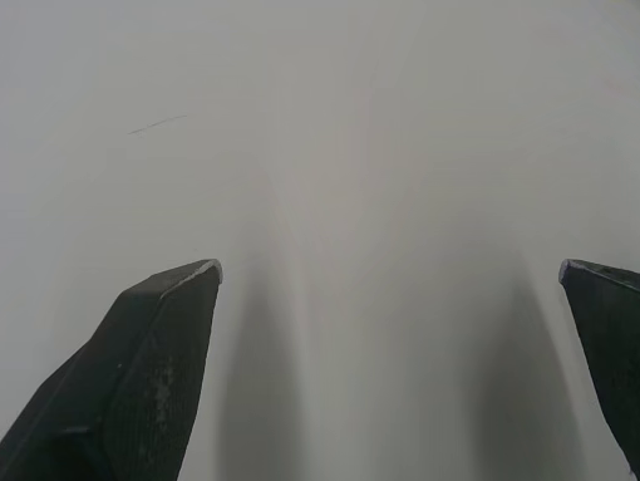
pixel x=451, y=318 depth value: 4 inches.
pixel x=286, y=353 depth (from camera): 4 inches.
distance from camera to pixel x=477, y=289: 4 inches.
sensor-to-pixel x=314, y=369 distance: 4 inches.
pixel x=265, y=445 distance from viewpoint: 4 inches.
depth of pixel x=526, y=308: 4 inches.
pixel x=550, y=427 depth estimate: 4 inches.
